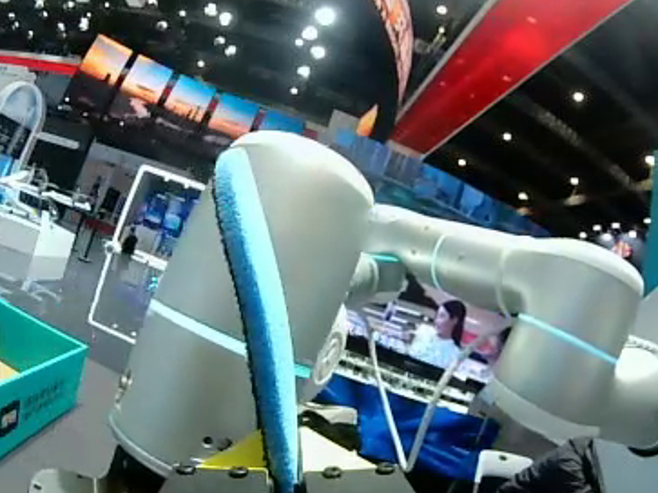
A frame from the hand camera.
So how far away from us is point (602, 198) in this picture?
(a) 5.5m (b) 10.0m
(a) 5.5m

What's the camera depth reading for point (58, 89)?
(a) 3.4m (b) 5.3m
(b) 5.3m

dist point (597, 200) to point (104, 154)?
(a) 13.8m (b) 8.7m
(b) 8.7m

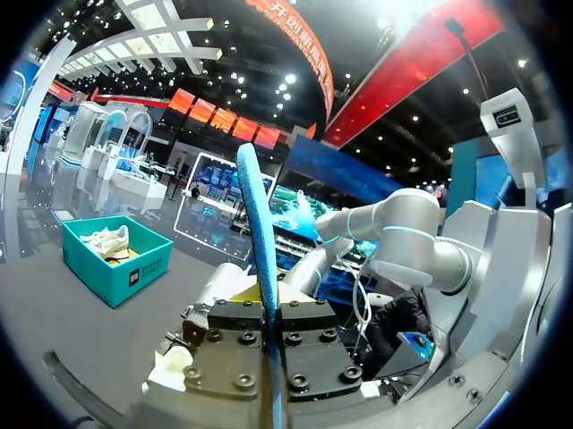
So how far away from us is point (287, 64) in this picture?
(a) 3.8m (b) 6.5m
(a) 3.8m

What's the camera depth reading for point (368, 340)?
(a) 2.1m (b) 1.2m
(b) 1.2m

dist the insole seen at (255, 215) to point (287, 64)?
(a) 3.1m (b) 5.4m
(b) 5.4m

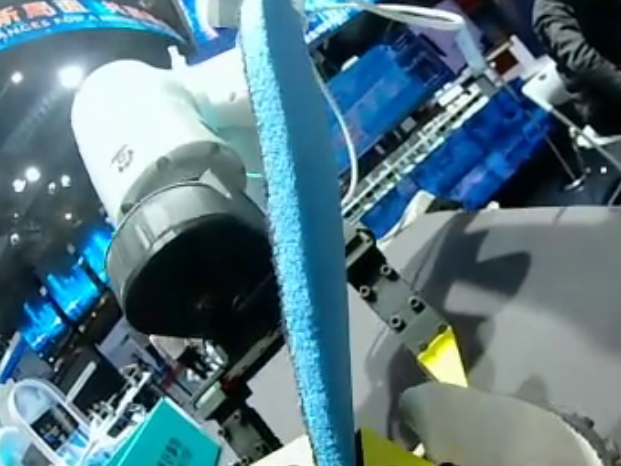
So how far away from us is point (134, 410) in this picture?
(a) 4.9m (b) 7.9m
(a) 4.9m

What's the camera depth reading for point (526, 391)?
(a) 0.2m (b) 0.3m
(a) 0.2m

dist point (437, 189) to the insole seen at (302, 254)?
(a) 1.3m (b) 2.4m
(b) 2.4m

